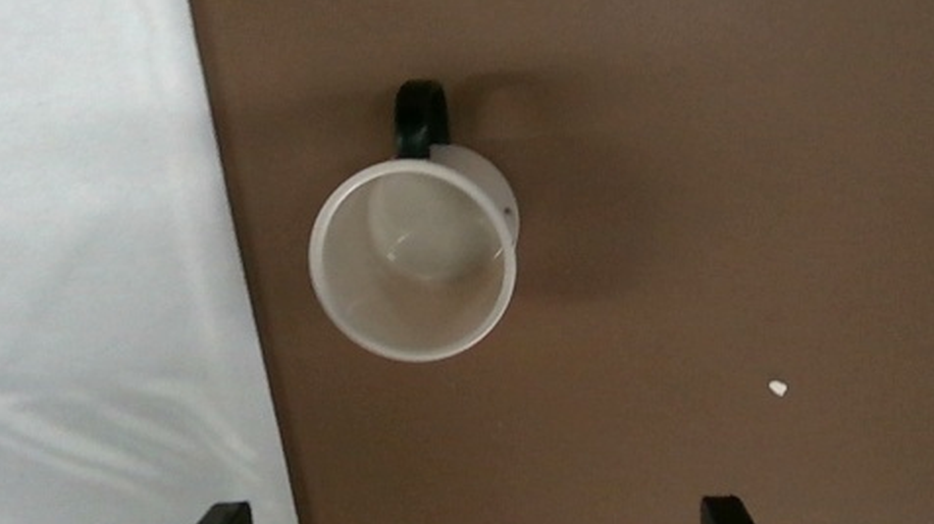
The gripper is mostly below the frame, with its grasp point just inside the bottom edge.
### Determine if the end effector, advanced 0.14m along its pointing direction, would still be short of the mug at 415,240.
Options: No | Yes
Yes

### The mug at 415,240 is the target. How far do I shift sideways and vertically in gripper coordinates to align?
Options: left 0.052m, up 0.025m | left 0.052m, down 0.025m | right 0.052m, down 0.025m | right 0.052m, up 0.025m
left 0.052m, up 0.025m

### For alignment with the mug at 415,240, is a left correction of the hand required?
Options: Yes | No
Yes

